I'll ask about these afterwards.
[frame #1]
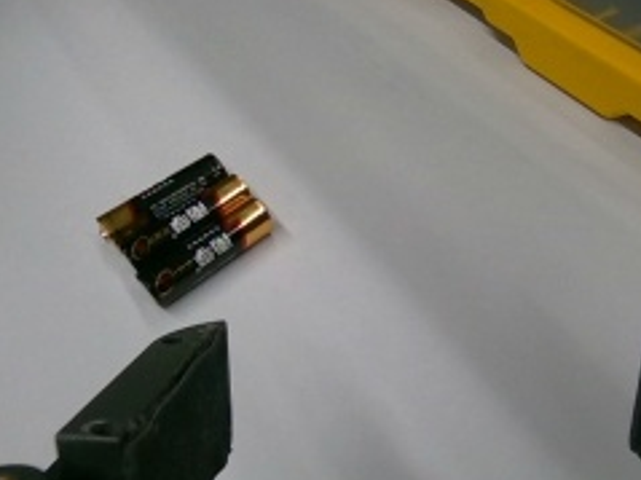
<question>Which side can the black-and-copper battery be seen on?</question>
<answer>left</answer>
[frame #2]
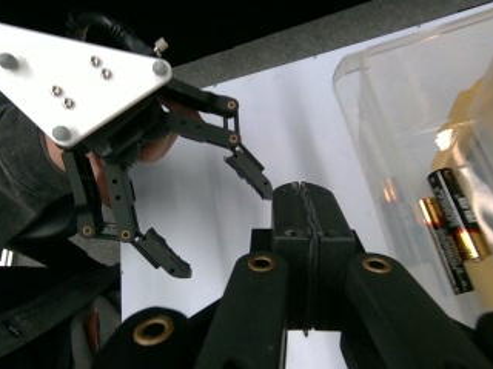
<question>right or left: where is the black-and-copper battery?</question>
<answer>right</answer>
